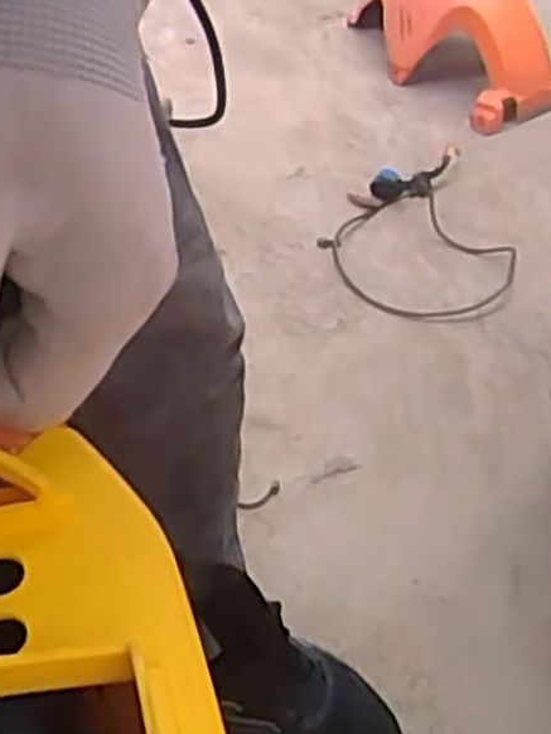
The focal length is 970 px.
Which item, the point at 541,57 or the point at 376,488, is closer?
the point at 376,488

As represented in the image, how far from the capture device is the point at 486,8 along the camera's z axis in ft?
4.733

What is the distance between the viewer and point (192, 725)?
0.719 feet

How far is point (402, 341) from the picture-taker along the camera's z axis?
3.712 ft

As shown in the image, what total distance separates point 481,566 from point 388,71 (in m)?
0.916

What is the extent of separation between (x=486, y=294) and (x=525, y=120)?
423 millimetres

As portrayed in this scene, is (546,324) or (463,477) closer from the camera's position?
(463,477)

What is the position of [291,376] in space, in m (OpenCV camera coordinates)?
(0.019, 0.009, 1.084)

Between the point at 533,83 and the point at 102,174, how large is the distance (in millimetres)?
1340

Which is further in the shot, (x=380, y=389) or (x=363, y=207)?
(x=363, y=207)

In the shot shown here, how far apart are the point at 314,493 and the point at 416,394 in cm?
17.8

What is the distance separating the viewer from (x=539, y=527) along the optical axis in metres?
0.949

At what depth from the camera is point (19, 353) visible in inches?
9.66

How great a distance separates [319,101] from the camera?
5.005 feet

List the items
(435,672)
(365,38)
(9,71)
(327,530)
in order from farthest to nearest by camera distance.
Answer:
(365,38)
(327,530)
(435,672)
(9,71)

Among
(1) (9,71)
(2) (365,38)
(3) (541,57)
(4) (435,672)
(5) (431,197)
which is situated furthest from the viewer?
(2) (365,38)

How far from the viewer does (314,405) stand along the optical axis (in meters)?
1.051

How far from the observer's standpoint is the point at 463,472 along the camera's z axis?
99.2 cm

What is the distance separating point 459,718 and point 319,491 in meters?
0.251

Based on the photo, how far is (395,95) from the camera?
4.979 ft

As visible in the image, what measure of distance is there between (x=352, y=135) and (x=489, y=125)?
0.205 m

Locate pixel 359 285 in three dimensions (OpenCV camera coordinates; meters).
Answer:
(0.105, -0.101, 1.194)

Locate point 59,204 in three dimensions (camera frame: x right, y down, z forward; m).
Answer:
(-0.050, -0.037, 0.222)
